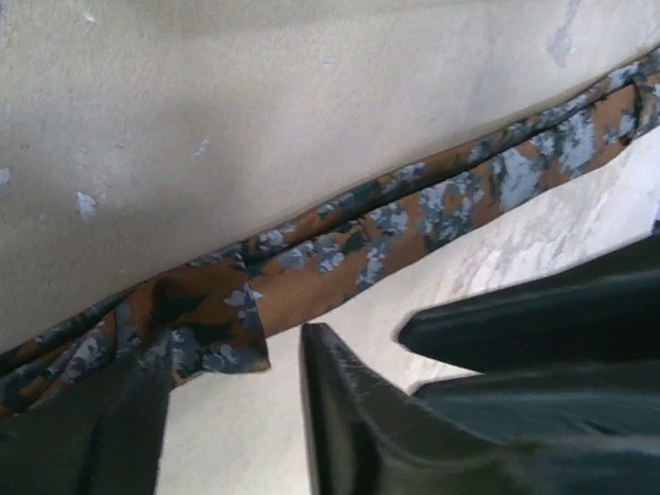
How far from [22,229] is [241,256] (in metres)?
0.067

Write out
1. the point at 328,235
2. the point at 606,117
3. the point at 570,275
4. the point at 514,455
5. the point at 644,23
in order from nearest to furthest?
the point at 514,455
the point at 570,275
the point at 328,235
the point at 606,117
the point at 644,23

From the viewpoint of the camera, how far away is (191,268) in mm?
153

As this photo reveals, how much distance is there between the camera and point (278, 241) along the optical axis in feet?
0.580

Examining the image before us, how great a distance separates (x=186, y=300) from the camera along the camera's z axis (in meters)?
0.145

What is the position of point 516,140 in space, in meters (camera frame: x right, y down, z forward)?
(0.094, -0.055, 0.279)

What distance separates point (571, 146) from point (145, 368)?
0.289 meters

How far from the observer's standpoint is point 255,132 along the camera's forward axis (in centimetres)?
16.1

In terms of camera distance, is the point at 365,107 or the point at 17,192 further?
the point at 365,107

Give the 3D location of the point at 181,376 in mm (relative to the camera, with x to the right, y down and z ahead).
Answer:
(-45, 39, 153)

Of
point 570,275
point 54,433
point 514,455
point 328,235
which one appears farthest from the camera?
point 328,235

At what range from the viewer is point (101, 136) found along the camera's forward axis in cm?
12.5

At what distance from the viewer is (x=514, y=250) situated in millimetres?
353

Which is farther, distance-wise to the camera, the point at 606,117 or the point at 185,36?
the point at 606,117

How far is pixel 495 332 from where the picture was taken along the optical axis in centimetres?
14.6

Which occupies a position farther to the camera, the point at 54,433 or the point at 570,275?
the point at 570,275

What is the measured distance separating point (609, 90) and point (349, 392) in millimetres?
338

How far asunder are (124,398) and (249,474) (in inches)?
5.71

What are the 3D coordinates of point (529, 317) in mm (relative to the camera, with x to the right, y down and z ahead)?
(51, 18, 142)

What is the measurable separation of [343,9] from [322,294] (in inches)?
3.74

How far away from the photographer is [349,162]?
19.9 centimetres

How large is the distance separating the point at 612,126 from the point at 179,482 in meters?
0.342

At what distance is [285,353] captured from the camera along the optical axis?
211 mm
